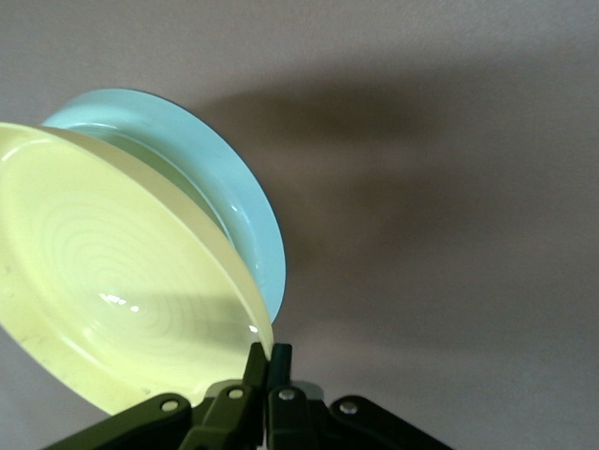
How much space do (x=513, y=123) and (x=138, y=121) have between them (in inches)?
5.69

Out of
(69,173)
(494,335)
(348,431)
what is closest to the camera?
(348,431)

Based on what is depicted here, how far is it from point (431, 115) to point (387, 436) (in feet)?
0.396

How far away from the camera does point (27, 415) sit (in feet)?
1.427

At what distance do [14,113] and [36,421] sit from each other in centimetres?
38.0

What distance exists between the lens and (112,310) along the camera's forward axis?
181 mm

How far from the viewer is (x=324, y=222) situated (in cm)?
19.4

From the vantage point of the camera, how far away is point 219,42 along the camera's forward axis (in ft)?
0.569

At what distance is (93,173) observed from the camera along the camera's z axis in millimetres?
140

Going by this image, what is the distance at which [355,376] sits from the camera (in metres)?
0.232

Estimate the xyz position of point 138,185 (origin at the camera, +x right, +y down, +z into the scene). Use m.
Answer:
(-0.052, -0.013, 0.121)

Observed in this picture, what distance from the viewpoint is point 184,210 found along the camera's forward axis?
129 millimetres

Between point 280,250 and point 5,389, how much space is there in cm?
45.6

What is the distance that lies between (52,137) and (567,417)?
0.862 ft

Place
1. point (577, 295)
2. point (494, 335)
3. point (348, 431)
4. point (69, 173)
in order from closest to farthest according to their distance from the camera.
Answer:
1. point (348, 431)
2. point (69, 173)
3. point (577, 295)
4. point (494, 335)

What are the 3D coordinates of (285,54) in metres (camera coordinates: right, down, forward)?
(-0.006, -0.075, 0.165)

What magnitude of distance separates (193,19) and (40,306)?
0.160 m

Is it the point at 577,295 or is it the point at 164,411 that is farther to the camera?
the point at 577,295

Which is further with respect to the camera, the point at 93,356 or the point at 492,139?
the point at 93,356

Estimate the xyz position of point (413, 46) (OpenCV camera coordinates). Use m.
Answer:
(0.045, -0.070, 0.147)

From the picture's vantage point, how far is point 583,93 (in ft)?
0.443

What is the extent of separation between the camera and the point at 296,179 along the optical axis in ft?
0.621
